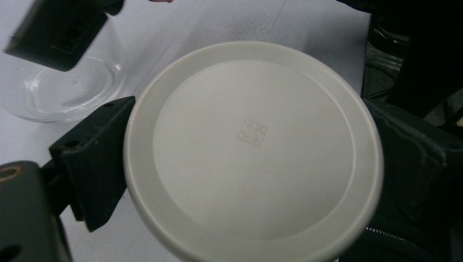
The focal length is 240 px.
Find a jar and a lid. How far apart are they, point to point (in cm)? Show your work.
Jar: at (66, 93), depth ≈ 21.3 cm
Lid: at (253, 150), depth ≈ 7.3 cm
Difference across the image ≈ 16.2 cm
Depth difference = 21.3 - 7.3 = 14.0 cm
Distance = √(difference across the image² + depth difference²) = √(16.2² + 14.0²) = 21.4 cm
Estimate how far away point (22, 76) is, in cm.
21.8
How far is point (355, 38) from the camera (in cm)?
27.8
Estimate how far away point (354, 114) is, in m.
0.076
